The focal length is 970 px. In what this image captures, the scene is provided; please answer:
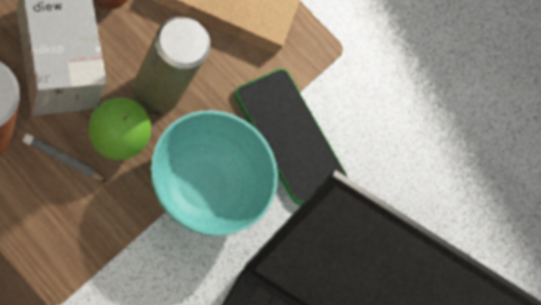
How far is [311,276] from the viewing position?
0.950 metres

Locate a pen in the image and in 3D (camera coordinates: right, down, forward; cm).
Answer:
[62,157], at (-20.8, 0.5, 95.9)

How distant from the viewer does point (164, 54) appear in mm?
893

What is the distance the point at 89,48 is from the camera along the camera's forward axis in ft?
3.070

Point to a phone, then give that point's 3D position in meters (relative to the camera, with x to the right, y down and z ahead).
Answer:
[288, 132], at (0.019, -0.022, 1.047)

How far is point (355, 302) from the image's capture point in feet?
3.126

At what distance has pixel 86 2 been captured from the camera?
950 millimetres

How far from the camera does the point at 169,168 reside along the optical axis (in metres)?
0.991

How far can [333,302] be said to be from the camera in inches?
38.03
